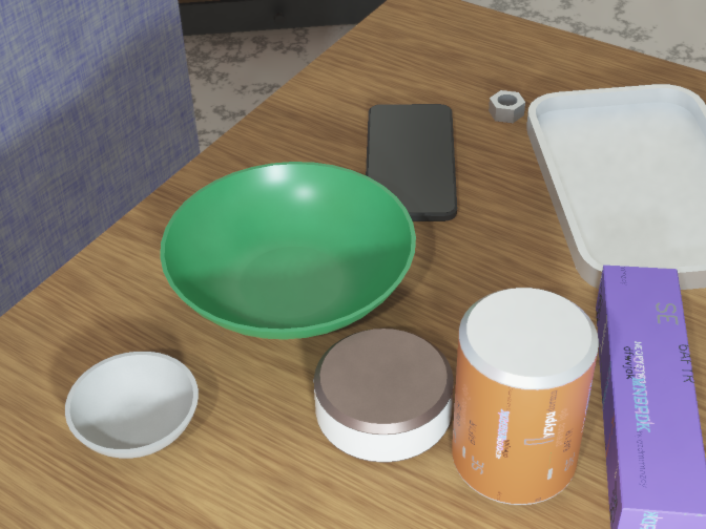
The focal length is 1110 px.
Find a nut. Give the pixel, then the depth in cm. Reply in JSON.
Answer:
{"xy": [506, 106], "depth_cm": 91.5}

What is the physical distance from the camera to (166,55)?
4.385ft

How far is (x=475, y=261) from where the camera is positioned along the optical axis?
799 millimetres

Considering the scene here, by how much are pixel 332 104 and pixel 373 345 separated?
0.317 meters

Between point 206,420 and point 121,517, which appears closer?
point 121,517

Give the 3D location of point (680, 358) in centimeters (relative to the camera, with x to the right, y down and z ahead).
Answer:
(19.6, 5.6, 67.1)

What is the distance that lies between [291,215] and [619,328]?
258mm

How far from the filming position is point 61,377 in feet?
2.385

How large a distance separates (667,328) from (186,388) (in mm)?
300

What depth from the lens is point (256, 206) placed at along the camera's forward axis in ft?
2.686

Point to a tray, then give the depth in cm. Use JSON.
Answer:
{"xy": [650, 186], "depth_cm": 85.1}

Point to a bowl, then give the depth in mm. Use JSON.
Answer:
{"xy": [131, 404], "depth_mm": 703}

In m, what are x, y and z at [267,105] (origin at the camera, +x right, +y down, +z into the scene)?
(-0.073, -0.136, 0.949)

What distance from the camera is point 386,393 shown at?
665mm

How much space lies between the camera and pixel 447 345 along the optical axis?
740mm

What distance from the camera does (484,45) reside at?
1009 mm

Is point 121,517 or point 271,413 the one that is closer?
point 121,517

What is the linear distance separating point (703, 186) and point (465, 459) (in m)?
0.337

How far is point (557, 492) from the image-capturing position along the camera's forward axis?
64.5 cm
